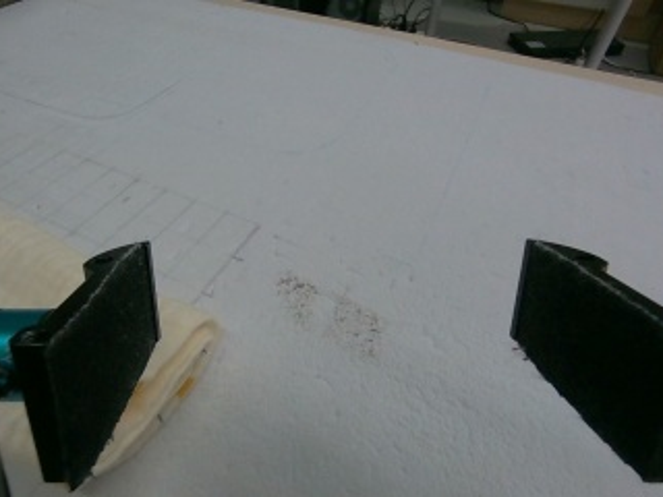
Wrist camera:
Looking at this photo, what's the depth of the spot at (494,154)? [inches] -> 11.0 inches
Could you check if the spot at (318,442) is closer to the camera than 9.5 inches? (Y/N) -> Y
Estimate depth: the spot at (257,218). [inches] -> 8.8 inches
